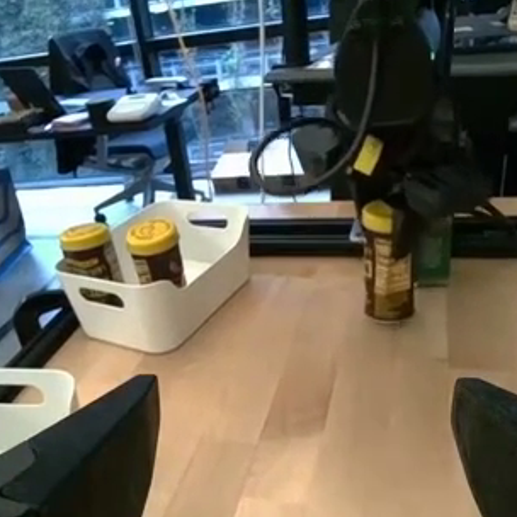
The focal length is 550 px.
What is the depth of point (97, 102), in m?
1.999
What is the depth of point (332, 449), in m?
0.405
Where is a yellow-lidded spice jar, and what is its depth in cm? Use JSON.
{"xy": [152, 233], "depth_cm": 51.1}
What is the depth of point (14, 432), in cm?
43.1
